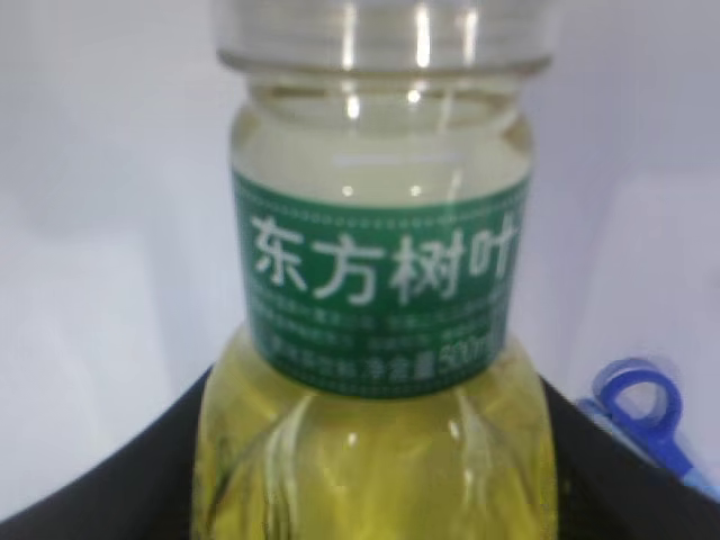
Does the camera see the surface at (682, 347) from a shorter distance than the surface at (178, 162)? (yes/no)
No

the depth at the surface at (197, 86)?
18.3 cm

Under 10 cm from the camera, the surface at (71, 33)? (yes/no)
No

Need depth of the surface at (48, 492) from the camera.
21.5 cm

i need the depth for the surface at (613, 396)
22.3 cm

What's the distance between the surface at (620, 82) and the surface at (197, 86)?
14.5 cm

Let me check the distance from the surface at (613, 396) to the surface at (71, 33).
23.5 cm

